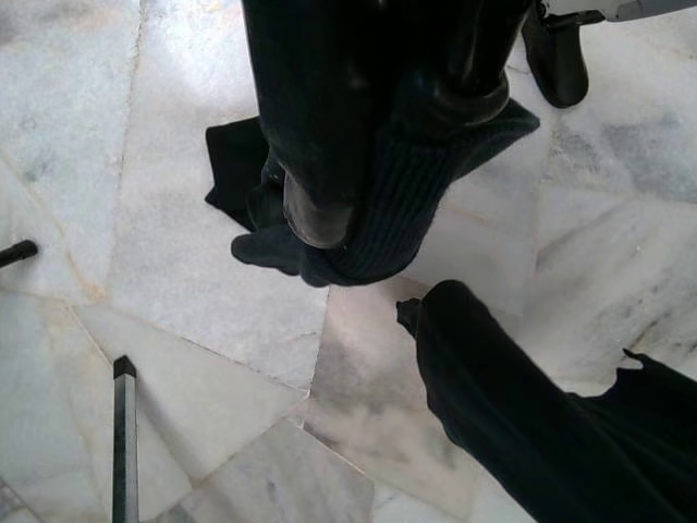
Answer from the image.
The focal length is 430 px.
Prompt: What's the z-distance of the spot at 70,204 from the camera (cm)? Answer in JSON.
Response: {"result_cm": 61.0}

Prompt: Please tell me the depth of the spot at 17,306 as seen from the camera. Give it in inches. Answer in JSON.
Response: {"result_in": 24.7}

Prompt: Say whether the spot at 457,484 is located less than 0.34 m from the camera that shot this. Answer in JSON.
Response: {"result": false}

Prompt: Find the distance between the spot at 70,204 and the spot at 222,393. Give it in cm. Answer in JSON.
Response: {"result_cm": 35.0}

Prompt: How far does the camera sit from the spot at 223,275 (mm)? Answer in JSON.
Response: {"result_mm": 635}

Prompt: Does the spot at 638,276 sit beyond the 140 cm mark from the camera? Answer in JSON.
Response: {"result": false}

